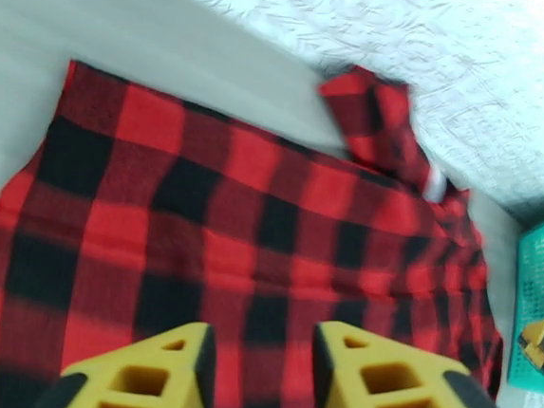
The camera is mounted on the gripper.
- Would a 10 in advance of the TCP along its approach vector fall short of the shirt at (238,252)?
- No.
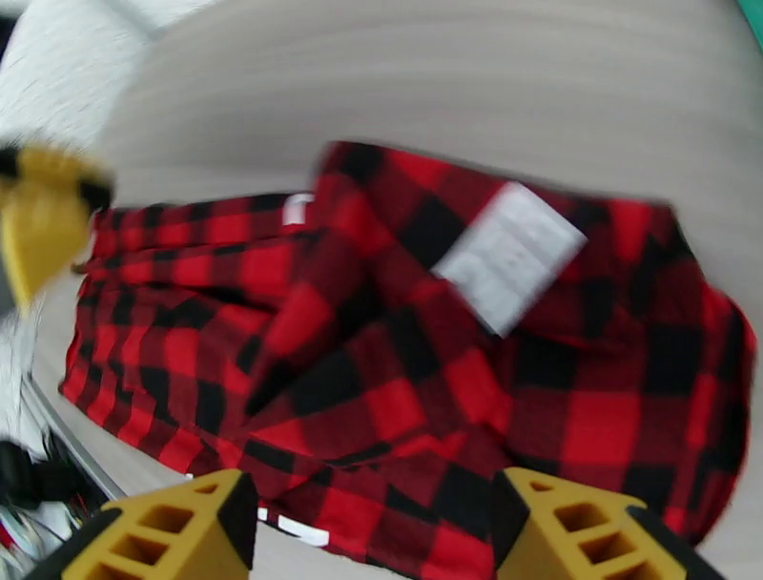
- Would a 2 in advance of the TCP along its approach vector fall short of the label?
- Yes.
